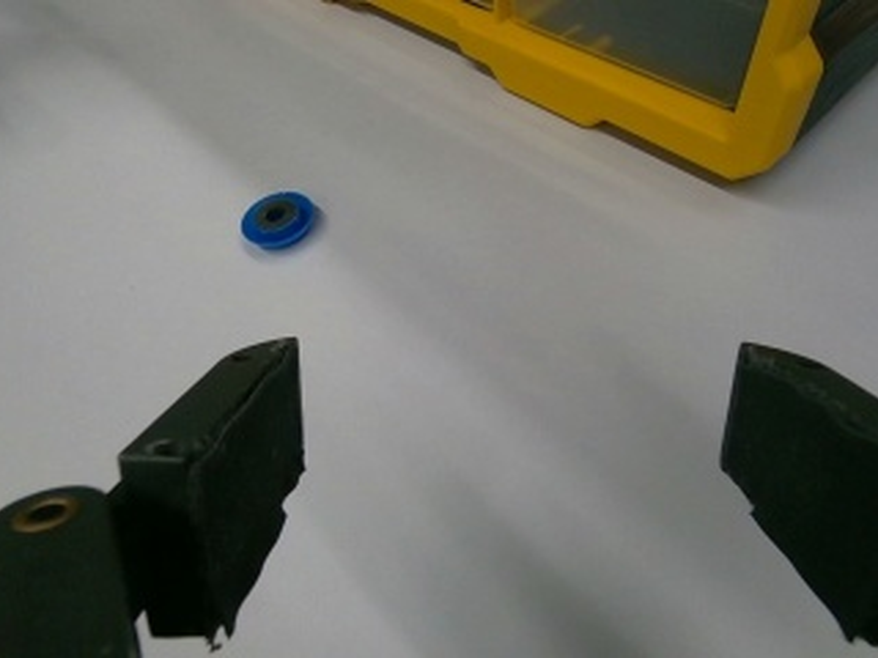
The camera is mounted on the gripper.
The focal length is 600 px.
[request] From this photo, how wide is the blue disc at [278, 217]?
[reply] 29 mm
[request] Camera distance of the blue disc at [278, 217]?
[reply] 243 mm
